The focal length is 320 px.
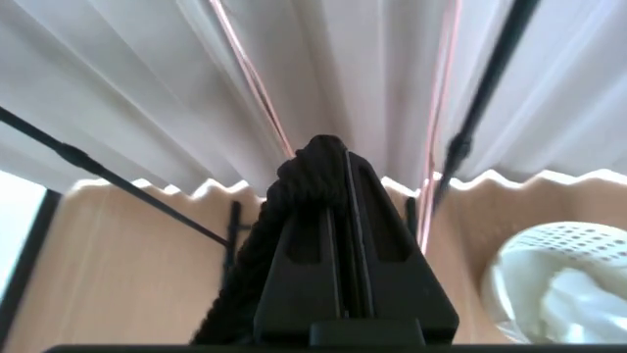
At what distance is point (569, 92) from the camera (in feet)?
2.373

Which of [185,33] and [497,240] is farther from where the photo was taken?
[497,240]

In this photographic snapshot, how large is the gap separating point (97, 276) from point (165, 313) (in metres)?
0.426

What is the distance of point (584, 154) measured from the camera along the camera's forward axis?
0.997 m

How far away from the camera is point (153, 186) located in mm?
1476

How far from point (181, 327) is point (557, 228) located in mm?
1372

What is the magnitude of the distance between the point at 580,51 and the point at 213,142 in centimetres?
92.2

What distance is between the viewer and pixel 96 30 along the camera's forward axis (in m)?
0.609

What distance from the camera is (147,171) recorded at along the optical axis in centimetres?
122.0

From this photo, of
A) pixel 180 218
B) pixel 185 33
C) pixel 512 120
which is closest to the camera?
pixel 185 33

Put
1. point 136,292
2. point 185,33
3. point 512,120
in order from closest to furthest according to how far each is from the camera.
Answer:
1. point 185,33
2. point 512,120
3. point 136,292

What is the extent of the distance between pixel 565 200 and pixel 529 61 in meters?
0.848

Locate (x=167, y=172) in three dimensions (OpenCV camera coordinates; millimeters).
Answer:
(-566, -16, 1228)

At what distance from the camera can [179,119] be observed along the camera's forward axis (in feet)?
2.908

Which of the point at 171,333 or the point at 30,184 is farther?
the point at 30,184

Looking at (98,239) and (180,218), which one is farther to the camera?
(98,239)

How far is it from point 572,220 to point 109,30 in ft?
5.075

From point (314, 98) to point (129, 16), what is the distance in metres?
0.420

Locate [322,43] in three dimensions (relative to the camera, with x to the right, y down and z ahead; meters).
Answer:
(0.018, -0.259, 0.624)

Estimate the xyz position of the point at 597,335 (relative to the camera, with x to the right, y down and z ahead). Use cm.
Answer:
(71.0, 40.1, 79.7)

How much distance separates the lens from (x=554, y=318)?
3.035ft

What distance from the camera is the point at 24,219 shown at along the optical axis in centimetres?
154.3

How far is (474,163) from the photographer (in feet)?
3.519
